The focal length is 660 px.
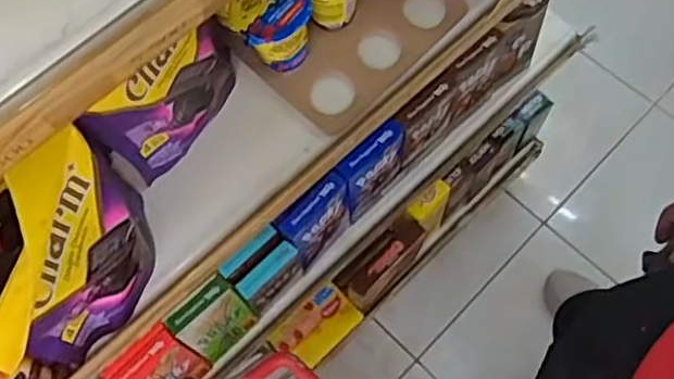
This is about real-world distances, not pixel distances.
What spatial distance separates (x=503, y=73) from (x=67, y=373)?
0.663 meters

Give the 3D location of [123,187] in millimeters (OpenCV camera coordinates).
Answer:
(-166, -3, 519)

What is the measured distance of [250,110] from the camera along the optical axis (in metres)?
0.583

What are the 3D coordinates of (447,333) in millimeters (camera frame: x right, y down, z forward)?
(220, 285, 1339)

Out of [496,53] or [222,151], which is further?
[496,53]

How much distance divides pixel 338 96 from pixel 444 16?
0.126 metres

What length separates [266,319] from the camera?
2.792 ft

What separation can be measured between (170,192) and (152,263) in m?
0.067

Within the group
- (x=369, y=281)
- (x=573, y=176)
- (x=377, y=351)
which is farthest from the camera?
(x=573, y=176)

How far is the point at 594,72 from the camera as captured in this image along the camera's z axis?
1.450 m

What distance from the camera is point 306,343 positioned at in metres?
1.137

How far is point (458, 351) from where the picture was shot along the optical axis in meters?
1.328

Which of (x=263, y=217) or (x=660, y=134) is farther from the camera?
(x=660, y=134)

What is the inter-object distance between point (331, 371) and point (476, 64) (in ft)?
2.140

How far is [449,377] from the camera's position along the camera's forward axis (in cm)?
130.5

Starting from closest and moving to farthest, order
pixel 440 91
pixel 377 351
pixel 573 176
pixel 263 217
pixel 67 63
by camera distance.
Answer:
pixel 67 63 < pixel 263 217 < pixel 440 91 < pixel 377 351 < pixel 573 176

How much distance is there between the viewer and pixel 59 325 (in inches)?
18.91

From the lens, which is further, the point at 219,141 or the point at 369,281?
the point at 369,281

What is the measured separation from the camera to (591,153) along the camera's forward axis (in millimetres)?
1426

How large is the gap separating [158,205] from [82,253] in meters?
0.121

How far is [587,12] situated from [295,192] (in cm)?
148.5

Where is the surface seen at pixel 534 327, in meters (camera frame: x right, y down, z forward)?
(0.395, 0.273, 1.341)

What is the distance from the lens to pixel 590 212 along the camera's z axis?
4.543 feet
